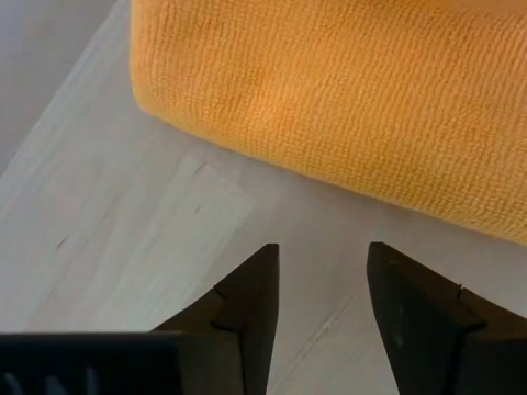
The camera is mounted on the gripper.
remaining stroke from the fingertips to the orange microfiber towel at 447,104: 0.012 metres.
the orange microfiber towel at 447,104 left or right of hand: Right.
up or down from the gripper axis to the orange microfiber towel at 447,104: Up.
